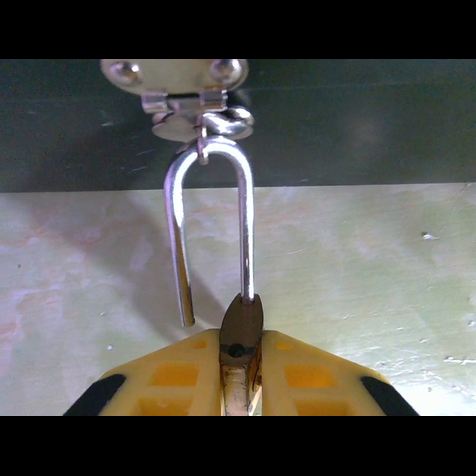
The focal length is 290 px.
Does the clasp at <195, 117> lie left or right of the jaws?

Left.

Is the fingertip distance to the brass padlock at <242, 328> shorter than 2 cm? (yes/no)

Yes.

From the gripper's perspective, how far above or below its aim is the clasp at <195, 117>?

6.4 cm up.

